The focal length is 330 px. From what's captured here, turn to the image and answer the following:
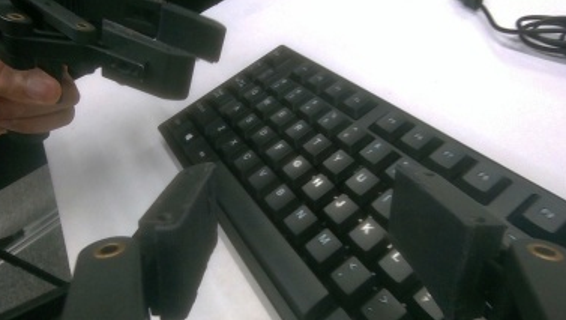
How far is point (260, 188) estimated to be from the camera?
188mm

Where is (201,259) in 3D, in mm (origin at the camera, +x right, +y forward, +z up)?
(-21, 82, -25)

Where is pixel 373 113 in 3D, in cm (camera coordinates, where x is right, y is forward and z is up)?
(5.6, 20.6, 2.9)

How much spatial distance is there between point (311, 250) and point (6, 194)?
1597 mm

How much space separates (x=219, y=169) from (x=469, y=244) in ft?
0.530

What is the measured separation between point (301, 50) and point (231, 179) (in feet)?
0.542

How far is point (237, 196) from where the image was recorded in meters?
0.191

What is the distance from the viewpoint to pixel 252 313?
0.537 ft

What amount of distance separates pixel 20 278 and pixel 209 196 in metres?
1.279

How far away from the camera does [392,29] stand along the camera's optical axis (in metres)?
0.295

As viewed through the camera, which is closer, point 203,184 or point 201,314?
point 203,184

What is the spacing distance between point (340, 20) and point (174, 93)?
8.98 inches

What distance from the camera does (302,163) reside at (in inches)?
7.53

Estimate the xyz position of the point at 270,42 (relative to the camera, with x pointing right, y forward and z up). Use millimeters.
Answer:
(-12, 329, 118)

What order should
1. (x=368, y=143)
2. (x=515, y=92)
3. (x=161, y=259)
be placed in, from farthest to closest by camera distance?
(x=515, y=92) > (x=368, y=143) > (x=161, y=259)

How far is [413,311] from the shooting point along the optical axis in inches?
5.21

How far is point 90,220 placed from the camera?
0.231 meters

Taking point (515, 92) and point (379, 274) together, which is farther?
point (515, 92)

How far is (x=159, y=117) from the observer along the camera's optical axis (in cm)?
29.0

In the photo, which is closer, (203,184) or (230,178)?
(203,184)

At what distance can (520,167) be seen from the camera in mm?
182

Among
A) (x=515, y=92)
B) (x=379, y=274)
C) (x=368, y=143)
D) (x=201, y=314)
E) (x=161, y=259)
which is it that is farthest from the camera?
(x=515, y=92)

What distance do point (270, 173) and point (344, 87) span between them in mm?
81
